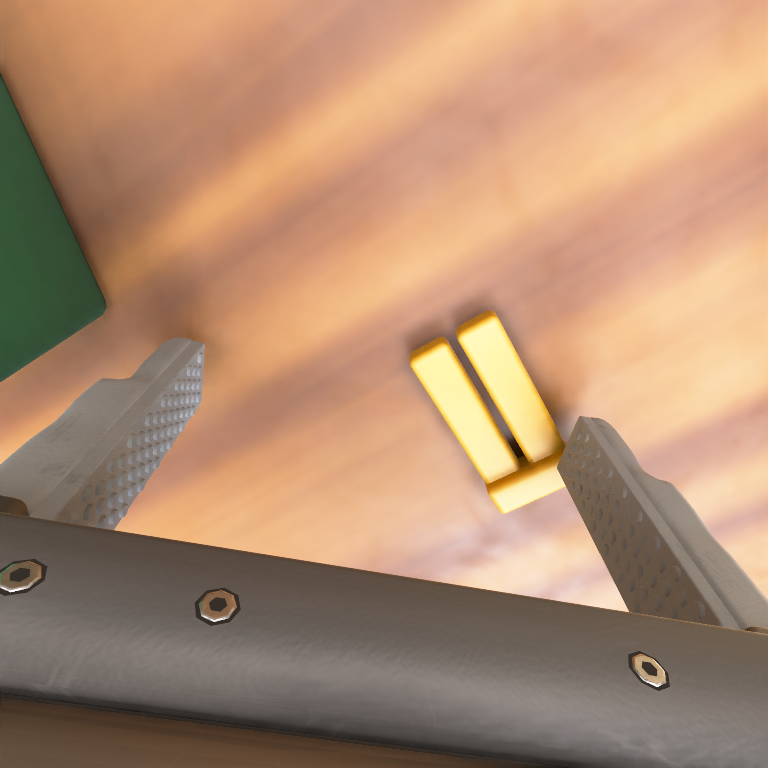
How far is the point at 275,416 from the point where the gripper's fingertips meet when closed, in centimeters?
4.1

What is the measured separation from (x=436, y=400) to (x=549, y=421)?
36 millimetres

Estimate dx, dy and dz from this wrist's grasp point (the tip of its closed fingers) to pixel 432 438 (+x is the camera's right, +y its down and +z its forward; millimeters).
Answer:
(14, 11, 18)

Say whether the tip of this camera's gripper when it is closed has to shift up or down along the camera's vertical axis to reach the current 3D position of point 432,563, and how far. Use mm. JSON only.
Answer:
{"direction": "down", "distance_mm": 62}

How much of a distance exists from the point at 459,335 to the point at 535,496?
61 mm

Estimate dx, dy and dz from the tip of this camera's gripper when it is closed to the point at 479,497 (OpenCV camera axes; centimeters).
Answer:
(3.2, 3.3, 3.0)

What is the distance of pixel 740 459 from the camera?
0.574 ft

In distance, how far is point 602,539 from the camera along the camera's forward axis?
0.421 ft

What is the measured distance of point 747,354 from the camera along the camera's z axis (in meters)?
0.16

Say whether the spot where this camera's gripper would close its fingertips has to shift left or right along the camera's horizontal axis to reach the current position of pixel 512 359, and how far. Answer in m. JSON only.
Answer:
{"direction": "right", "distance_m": 0.036}

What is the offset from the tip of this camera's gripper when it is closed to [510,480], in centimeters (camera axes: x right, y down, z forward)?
(3.9, 2.4, 1.3)

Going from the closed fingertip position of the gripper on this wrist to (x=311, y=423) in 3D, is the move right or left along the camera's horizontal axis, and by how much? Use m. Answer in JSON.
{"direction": "left", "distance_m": 0.026}

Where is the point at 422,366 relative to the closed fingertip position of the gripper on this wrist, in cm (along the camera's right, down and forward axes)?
(0.9, -1.2, -0.2)

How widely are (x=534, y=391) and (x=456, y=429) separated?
0.087 feet

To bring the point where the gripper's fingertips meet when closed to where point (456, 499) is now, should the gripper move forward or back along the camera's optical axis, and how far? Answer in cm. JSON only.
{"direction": "forward", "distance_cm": 3.0}

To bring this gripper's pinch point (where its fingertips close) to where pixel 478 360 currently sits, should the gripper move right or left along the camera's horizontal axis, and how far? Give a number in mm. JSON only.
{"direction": "right", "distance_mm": 26}

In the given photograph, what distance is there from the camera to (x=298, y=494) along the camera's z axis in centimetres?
18.1

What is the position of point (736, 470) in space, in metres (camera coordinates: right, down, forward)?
(0.123, 0.030, 0.177)

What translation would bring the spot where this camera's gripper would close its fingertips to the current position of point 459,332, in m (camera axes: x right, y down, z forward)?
(0.020, -0.022, -0.005)

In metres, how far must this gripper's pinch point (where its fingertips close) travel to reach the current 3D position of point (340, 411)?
0.02
